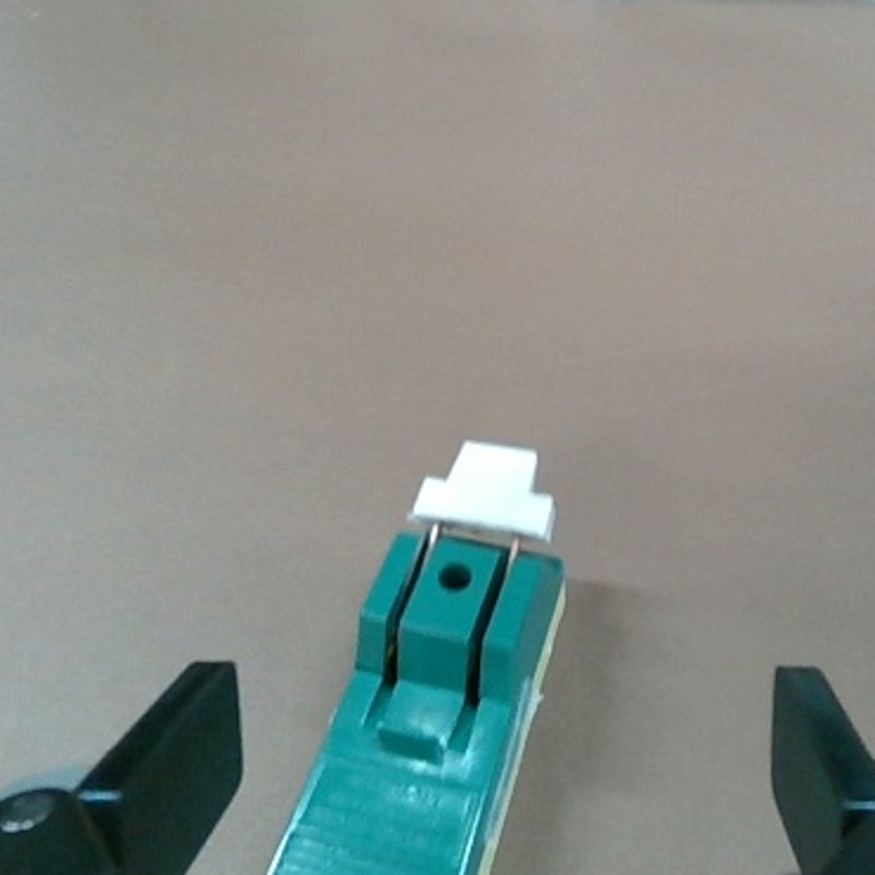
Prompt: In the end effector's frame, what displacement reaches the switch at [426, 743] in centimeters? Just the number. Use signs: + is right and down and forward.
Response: -2.2, 3.0, 4.8

